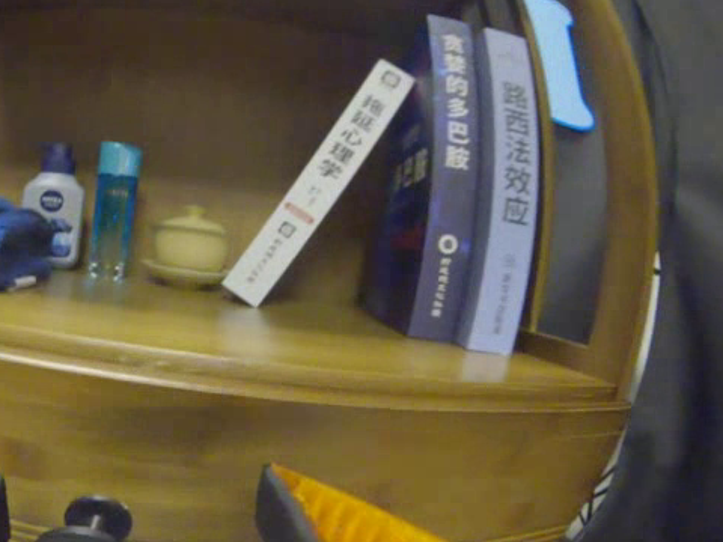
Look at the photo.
So how far is the drawer at 125,456 from the point at 484,181?
(a) 54.4 cm (b) 28.7 cm
=> (b) 28.7 cm
What's the straight distance from the point at 402,478 over to the point at 268,14?
(a) 17.8 cm (b) 31.2 cm (c) 54.6 cm (d) 95.6 cm
=> (c) 54.6 cm
which is nearer, the point at 339,321 or the drawer at 125,456
(a) the point at 339,321 (b) the drawer at 125,456
=> (b) the drawer at 125,456
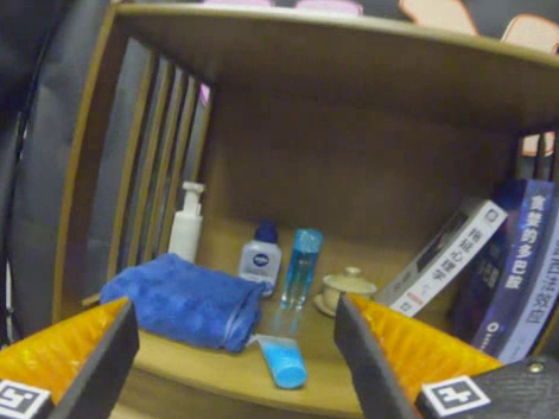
So how far is the pump bottle at 186,222 from the wooden cabinet at 90,188?
(a) 23.0 cm (b) 12.6 cm (c) 6.9 cm
=> (a) 23.0 cm
What's the straight distance from the blue towel at 183,302 over to the point at 184,112?
(a) 32.7 cm (b) 22.3 cm
=> (a) 32.7 cm
which is nearer, the pump bottle at 186,222 or the blue tube at 284,363
(a) the blue tube (b) the pump bottle
=> (a) the blue tube
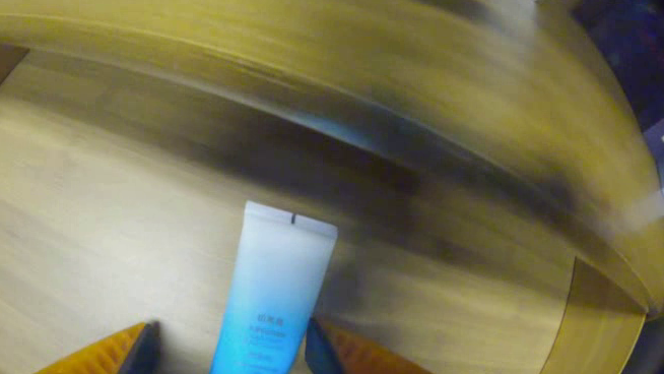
So how far is the point at 454,369 from the point at 469,306?
(a) 2.2 cm (b) 4.5 cm (c) 9.1 cm
=> (b) 4.5 cm
What's the straight distance from the point at 121,94 over to the point at 83,300?
(a) 13.7 cm (b) 20.2 cm
=> (a) 13.7 cm
which is nearer, the point at 454,369 or the point at 159,327
(a) the point at 454,369 (b) the point at 159,327
=> (b) the point at 159,327
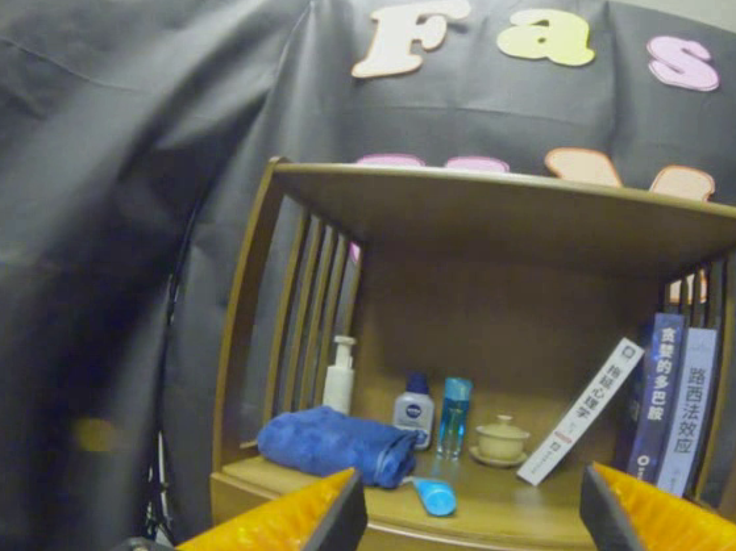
So how far is the point at 624,288 from the folded blue towel at 335,443?
(a) 26.4 cm (b) 53.6 cm (c) 6.4 cm (d) 13.0 cm
=> (b) 53.6 cm
What's the straight distance from the wooden cabinet at 540,518 over to the pump bottle at 340,374?
(a) 38.4 cm (b) 81.2 cm
=> (a) 38.4 cm
which is nearer, the point at 624,288 or the point at 498,153
(a) the point at 624,288 (b) the point at 498,153
=> (a) the point at 624,288
